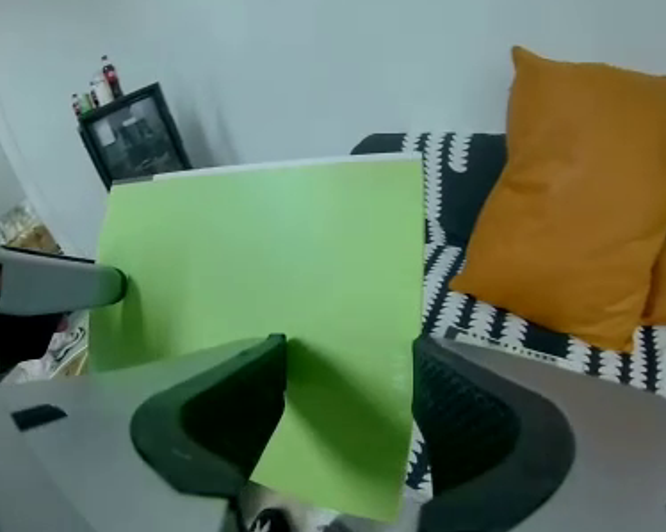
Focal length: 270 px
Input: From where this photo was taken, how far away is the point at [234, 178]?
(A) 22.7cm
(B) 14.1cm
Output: B
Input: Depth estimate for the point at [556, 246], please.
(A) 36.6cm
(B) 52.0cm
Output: A
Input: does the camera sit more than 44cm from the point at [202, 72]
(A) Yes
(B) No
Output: A
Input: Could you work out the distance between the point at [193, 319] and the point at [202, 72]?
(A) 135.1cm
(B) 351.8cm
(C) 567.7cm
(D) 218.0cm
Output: A
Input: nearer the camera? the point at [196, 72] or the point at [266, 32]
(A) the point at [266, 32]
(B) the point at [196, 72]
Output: A
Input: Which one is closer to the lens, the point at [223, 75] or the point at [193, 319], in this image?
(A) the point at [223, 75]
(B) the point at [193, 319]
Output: B
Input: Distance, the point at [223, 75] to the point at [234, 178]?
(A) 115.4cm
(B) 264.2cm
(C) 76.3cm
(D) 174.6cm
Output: A
